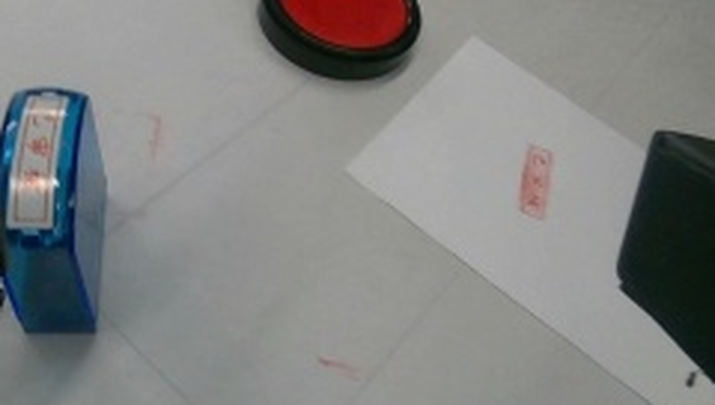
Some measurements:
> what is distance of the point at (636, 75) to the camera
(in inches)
Along the camera's viewing axis, the point at (636, 75) is 12.6 in out.
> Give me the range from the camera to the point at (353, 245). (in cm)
The point at (353, 245) is at a depth of 22.5 cm.
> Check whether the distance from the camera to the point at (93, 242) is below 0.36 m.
Yes.
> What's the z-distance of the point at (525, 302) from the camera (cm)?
The point at (525, 302) appears at a camera distance of 23.5 cm.
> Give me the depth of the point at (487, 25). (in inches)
The point at (487, 25) sits 12.2 in from the camera.
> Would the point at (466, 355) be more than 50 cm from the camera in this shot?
No.
